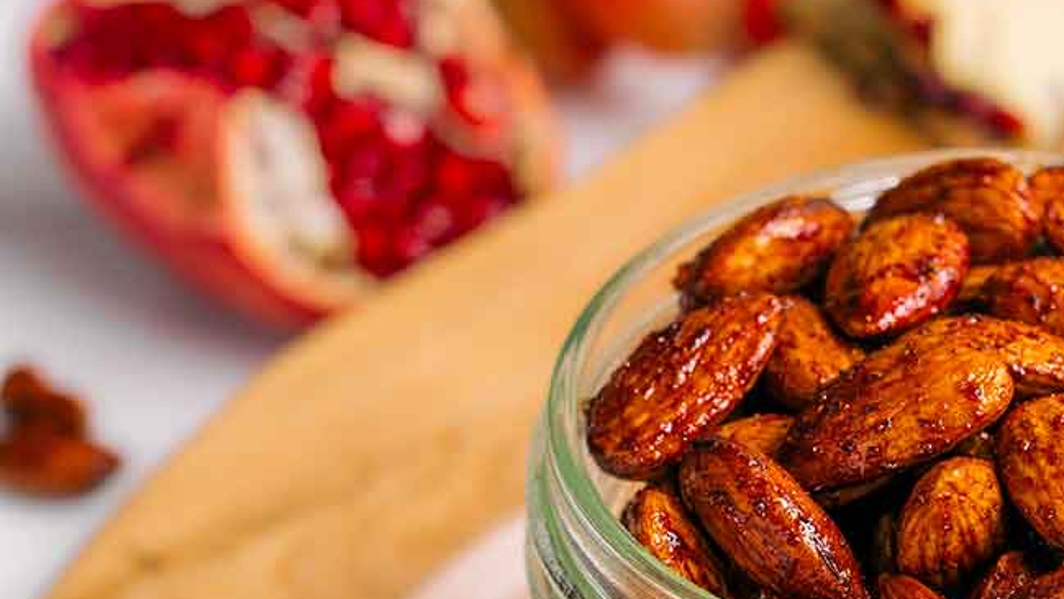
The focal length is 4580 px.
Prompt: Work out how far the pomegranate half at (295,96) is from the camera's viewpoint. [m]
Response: about 0.70 m

